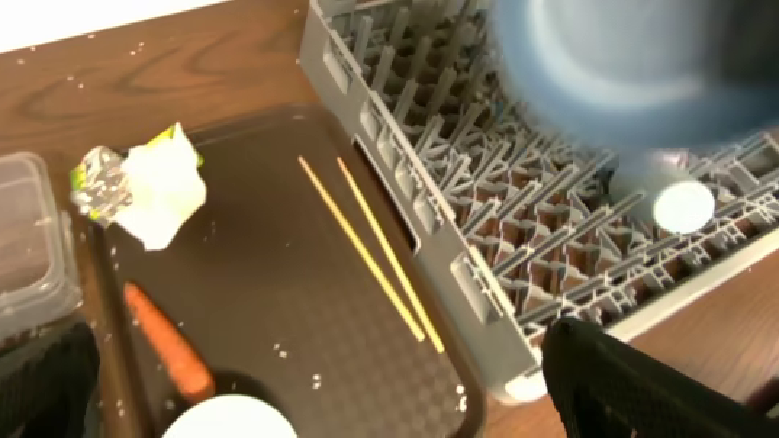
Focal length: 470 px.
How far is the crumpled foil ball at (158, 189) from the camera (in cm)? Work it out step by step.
True size ≈ 12.2 cm
Endpoints: (81, 212), (201, 177)
Size in the image = √((201 − 81)² + (212 − 177)²) = 125 px
Distance from the camera = focal length × true size / size in the image = 470 × 12.2 / 125 = 45.9 cm
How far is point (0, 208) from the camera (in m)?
0.44
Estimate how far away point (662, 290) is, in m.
0.51
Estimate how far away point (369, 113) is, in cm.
52.0
